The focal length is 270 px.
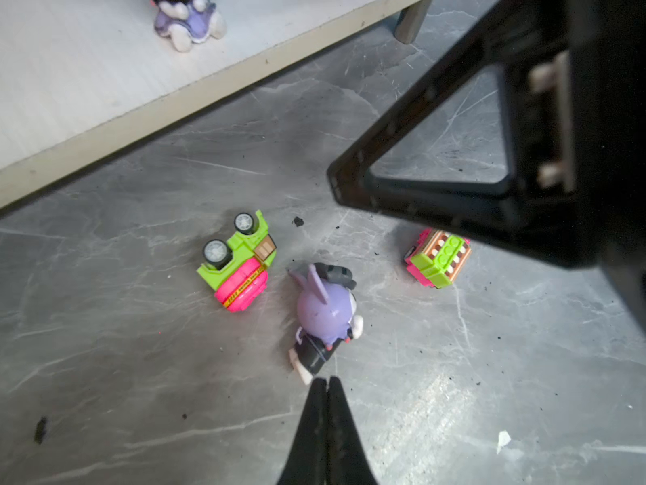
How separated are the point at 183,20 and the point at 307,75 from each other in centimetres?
12.4

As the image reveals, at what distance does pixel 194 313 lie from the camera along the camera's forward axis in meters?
0.164

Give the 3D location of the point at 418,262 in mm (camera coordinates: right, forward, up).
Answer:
(60, 170, -11)

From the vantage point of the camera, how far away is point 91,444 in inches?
5.45

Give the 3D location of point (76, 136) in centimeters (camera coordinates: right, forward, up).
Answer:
(-10.7, 11.9, 4.3)

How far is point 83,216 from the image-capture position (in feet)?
0.562

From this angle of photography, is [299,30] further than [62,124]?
Yes

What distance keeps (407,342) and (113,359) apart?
6.79 inches

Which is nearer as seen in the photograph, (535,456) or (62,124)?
(62,124)

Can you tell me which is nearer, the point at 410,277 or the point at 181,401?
the point at 181,401

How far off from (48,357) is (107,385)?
0.112ft

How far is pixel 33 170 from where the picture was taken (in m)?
0.116

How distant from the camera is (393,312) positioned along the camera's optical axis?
7.22 inches

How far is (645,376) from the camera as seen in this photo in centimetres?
19.9

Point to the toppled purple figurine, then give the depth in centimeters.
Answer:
(324,314), 14.5 centimeters

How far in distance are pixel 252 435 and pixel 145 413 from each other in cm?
5.7

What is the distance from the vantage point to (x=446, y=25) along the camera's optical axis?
293mm

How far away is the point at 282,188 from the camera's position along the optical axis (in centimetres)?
19.9
